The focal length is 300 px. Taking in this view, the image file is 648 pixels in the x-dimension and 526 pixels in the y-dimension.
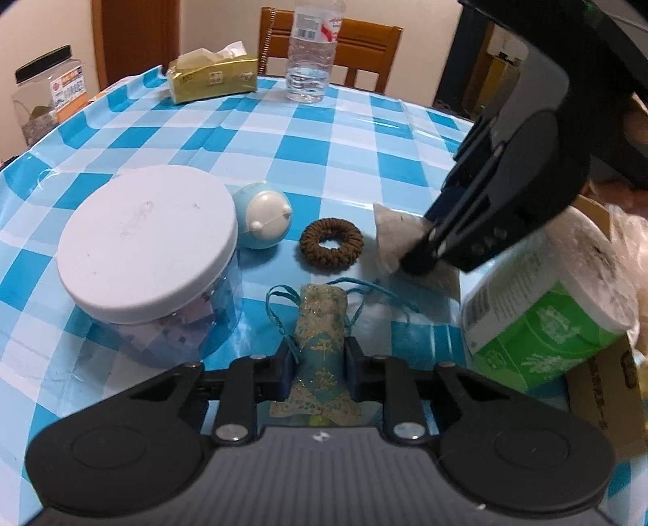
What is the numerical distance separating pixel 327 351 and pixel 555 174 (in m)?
0.115

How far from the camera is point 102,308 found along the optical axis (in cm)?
9.6

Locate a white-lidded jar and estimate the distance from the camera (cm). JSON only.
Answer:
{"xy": [148, 247], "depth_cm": 11.5}

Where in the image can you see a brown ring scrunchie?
[331, 248]

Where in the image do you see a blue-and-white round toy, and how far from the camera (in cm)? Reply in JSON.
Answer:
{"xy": [265, 221], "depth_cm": 18.3}

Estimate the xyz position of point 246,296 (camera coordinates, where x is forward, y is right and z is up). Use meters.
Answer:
(0.188, -0.048, -0.016)

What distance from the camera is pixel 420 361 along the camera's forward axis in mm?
176

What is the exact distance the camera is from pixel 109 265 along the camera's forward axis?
0.348 ft

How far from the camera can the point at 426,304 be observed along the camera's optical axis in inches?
8.00

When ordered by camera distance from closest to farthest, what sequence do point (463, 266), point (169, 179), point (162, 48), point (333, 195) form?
point (463, 266) → point (169, 179) → point (333, 195) → point (162, 48)

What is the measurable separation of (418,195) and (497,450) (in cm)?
27.4

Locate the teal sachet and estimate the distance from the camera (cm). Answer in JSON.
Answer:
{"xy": [322, 324], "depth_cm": 14.0}

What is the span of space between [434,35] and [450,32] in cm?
10.8

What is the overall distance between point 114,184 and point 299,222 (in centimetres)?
14.1

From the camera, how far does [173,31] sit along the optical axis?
128.6cm

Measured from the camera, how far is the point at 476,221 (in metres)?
0.110

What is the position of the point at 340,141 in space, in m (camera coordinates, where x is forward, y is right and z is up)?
(0.331, 0.022, 0.152)

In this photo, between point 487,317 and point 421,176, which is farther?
point 421,176

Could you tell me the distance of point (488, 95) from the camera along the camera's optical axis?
2.638m

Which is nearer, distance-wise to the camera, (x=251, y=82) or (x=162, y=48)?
(x=251, y=82)

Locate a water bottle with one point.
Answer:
(310, 69)

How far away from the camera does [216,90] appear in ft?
1.216

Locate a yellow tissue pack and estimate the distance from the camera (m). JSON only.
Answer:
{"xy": [213, 79], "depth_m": 0.356}
